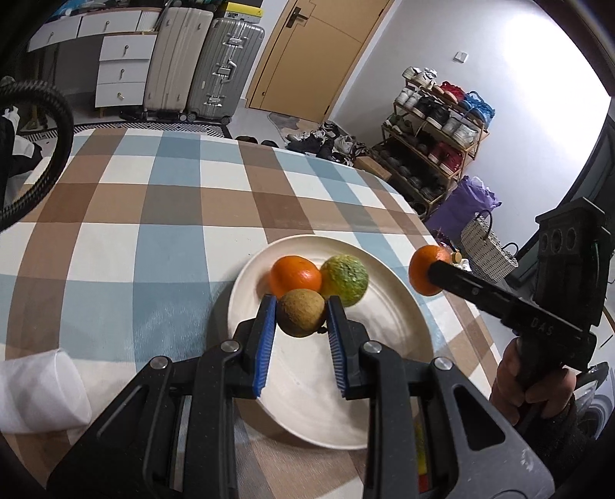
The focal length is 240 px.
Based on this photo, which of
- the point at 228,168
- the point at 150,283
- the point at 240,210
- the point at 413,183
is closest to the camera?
the point at 150,283

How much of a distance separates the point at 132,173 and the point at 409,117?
2064mm

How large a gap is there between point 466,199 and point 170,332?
1637mm

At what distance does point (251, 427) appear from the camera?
0.434ft

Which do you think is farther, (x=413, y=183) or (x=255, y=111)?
(x=255, y=111)

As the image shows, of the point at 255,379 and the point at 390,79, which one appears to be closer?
the point at 255,379

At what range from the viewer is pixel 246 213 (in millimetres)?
286

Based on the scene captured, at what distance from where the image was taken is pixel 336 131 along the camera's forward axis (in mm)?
2385

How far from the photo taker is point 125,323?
0.142m

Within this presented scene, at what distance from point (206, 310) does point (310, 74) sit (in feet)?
8.826

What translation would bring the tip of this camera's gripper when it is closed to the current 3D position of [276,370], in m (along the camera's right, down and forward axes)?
(-0.019, 0.068, 0.040)

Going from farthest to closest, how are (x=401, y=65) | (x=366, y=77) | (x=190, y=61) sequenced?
(x=366, y=77), (x=401, y=65), (x=190, y=61)

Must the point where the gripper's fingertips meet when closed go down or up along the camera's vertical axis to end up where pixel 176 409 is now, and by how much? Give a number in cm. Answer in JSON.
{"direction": "down", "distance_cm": 2.1}

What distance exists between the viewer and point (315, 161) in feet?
1.581

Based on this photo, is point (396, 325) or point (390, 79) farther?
point (390, 79)

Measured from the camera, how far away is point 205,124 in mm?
1428

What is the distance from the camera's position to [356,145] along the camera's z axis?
206.7 cm

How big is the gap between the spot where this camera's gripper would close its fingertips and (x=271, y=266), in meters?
0.101

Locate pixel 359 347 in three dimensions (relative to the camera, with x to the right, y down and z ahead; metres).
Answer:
(0.021, 0.038, 0.078)

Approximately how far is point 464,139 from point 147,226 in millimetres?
1734

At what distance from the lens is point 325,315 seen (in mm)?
115

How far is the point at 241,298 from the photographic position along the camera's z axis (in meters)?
0.187

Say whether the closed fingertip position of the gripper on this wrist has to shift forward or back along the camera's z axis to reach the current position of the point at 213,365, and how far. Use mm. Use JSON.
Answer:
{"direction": "back", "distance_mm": 65}

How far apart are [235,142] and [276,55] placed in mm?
2205

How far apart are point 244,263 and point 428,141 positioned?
6.034 ft

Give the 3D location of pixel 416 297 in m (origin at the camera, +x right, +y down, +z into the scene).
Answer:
(0.171, 0.082, 0.314)

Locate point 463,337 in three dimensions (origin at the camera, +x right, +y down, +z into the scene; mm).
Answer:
(267, 156, 299)
